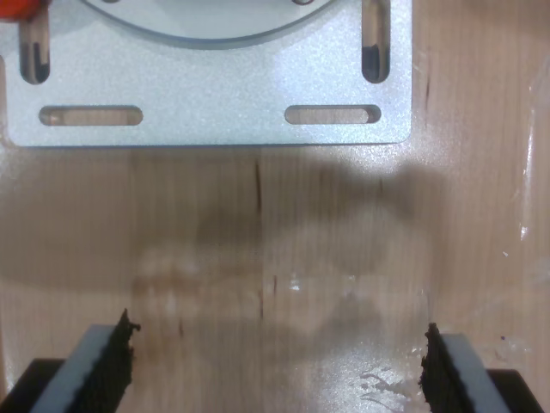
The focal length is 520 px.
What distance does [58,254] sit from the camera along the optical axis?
0.181m

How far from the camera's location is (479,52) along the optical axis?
0.598 feet

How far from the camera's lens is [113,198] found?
0.180 meters

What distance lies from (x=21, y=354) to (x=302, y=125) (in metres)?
0.125

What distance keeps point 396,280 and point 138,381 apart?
99mm

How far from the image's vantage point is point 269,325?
0.617 ft

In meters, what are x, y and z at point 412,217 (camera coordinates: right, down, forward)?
(0.047, 0.005, 0.187)

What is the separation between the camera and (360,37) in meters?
0.174

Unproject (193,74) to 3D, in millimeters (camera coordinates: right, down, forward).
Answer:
(-29, -43, 173)

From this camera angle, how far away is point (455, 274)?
0.190m

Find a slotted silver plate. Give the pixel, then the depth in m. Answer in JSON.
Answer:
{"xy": [206, 95], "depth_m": 0.174}

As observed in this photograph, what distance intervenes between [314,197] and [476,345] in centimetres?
8.1

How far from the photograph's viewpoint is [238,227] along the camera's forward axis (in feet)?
0.603

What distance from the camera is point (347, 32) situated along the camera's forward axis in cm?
17.4

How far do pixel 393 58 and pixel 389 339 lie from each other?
9.9 cm
